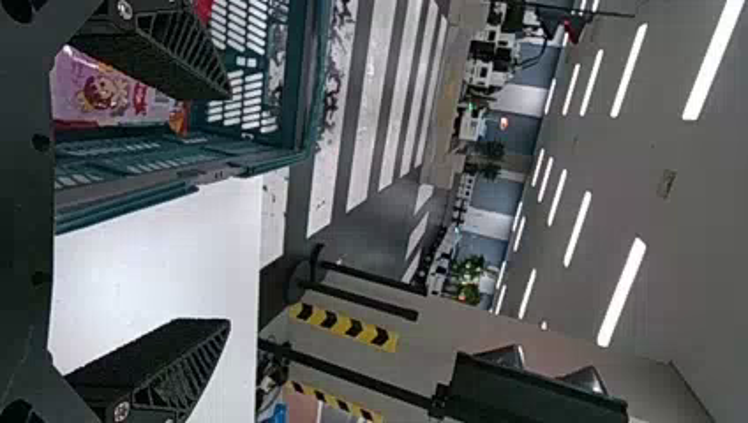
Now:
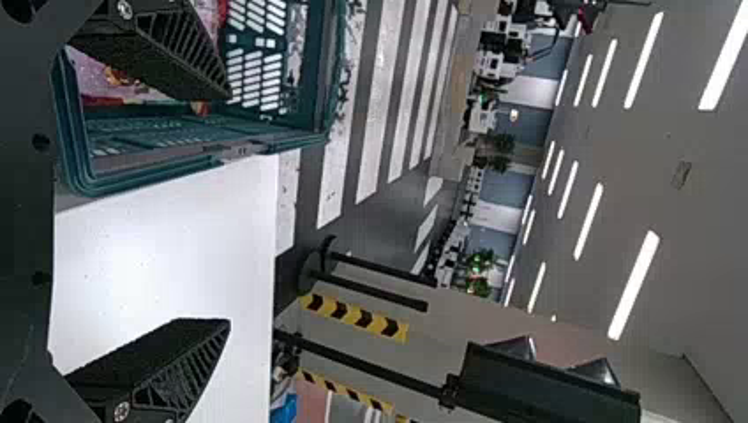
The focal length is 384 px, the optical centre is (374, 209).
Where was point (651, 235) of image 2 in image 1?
[638, 242]
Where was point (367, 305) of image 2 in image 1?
[357, 314]
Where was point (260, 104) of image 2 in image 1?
[241, 123]
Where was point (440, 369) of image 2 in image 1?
[429, 379]
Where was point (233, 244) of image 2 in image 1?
[216, 260]
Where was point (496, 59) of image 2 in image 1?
[486, 67]
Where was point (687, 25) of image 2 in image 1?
[669, 38]
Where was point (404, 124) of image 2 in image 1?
[395, 133]
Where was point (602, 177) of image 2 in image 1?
[590, 185]
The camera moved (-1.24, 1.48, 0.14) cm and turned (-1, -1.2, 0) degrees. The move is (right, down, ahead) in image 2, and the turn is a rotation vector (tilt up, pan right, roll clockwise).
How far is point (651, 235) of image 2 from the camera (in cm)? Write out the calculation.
In image 1: (638, 242)
Lens distortion: small
Without the rotation = (638, 242) rotated by (1, 1.2, 0) degrees = (650, 236)
Shift in x = 650 - 651 = -1 px, too small to triangulate
Depth ~ 366.1 cm
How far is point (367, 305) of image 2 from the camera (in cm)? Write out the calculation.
In image 1: (357, 314)
Lens distortion: small
Without the rotation = (357, 314) rotated by (1, 1.2, 0) degrees = (365, 307)
Shift in x = 365 - 367 = -2 px, too small to triangulate
Depth ~ 277.4 cm
